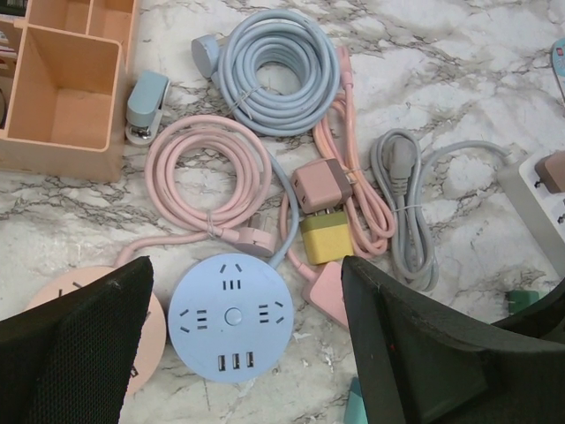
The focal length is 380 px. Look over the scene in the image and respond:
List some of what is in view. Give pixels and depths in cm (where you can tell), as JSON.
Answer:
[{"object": "pink round hub", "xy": [146, 340]}, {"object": "blue round socket hub", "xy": [232, 318], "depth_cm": 31.9}]

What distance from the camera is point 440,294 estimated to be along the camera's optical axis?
1.382 feet

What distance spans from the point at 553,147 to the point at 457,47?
0.604 ft

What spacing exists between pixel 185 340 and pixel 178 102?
220 mm

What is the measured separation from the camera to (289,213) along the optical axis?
0.379 metres

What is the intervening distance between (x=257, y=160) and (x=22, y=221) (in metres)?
0.213

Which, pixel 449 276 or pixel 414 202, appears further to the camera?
pixel 449 276

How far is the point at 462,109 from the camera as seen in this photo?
475 mm

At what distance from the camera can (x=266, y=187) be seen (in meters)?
0.338

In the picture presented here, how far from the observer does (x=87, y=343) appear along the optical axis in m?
0.090

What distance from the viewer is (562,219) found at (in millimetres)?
455

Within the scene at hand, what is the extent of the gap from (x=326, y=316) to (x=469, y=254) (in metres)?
0.189

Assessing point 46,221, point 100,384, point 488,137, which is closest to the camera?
point 100,384

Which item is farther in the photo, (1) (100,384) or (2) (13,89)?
(2) (13,89)

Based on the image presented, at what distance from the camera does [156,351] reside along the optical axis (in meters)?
0.297

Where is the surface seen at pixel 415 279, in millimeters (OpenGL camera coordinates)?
(127, -65, -372)

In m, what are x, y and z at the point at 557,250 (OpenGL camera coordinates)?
(0.323, -0.045, -0.460)

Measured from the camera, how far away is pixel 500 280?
17.70 inches
